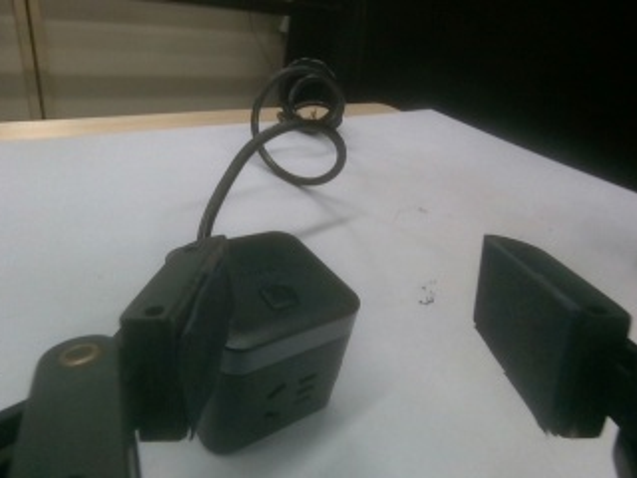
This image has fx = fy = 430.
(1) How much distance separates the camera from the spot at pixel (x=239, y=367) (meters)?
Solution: 0.135 meters
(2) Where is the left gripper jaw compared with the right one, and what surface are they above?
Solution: The left jaw is across a gap to the left of the right jaw, and both are above a white tabletop.
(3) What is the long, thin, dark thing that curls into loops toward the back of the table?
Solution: A power cable
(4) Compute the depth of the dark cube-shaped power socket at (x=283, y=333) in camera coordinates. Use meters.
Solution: 0.139 meters
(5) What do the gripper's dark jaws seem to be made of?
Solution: They seem to be made of hard plastic.
